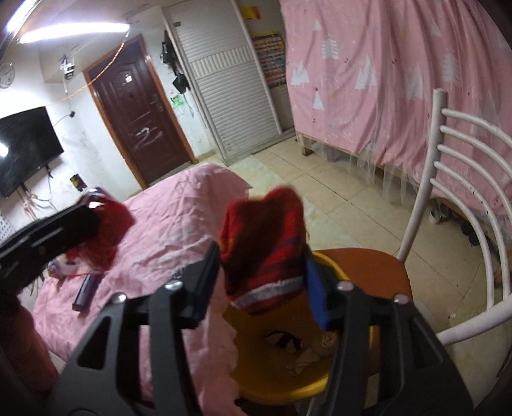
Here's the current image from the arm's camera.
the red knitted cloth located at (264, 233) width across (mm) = 47
